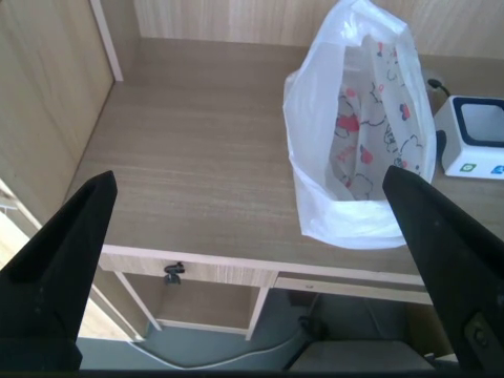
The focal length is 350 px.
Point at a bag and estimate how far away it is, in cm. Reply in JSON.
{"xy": [357, 110], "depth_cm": 56.5}
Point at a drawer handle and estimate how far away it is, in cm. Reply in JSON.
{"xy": [172, 269], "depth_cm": 47.9}
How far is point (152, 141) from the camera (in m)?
0.549
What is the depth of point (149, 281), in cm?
85.0
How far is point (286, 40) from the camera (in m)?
0.671
